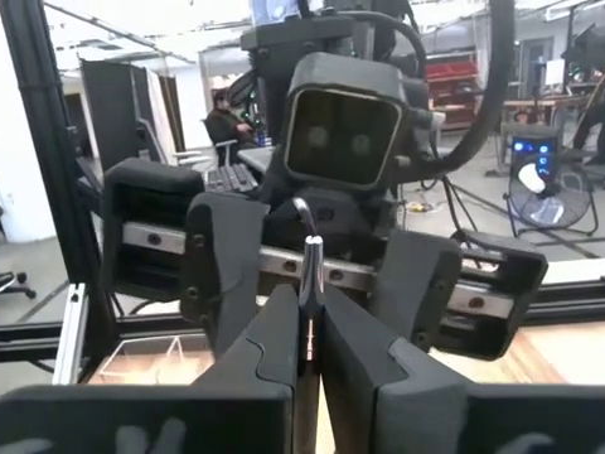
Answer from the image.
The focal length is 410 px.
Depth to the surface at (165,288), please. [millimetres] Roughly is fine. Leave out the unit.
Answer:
176
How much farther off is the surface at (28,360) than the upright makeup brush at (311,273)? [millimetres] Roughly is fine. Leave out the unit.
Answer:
420
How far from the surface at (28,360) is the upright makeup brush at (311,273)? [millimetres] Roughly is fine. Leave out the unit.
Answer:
588
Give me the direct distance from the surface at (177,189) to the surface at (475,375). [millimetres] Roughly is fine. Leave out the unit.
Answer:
404
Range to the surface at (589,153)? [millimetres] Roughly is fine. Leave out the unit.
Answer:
4024
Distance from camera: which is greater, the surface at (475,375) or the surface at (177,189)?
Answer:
surface at (475,375)
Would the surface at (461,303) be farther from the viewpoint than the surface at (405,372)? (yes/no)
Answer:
yes
